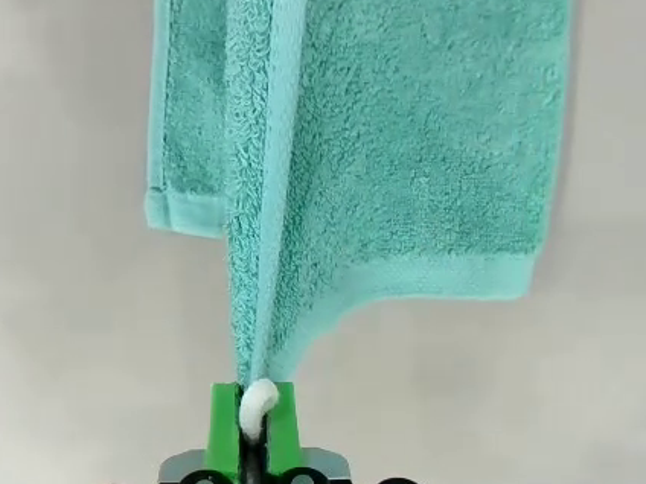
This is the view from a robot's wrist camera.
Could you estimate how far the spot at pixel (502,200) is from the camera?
8.8 inches
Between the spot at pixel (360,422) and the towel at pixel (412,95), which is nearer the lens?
the towel at pixel (412,95)
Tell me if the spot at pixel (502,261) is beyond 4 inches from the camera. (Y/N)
Y
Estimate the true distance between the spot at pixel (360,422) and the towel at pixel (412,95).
6.3 inches
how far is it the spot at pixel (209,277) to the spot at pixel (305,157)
2.9 inches
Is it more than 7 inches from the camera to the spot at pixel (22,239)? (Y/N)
Y
